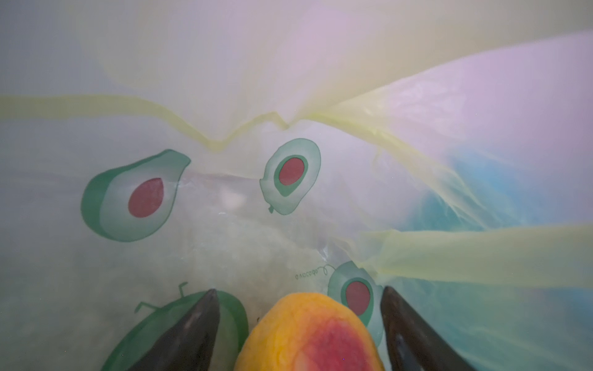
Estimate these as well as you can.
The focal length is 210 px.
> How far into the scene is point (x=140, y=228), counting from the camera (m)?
0.117 m.
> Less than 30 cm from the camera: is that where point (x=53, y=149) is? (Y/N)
Y.
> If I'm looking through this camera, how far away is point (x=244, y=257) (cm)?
13.8 cm.
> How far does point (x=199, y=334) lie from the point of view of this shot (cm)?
7.6 cm.
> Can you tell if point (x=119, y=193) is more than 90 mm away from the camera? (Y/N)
Y.
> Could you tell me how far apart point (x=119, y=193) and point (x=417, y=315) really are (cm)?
15.9 cm.
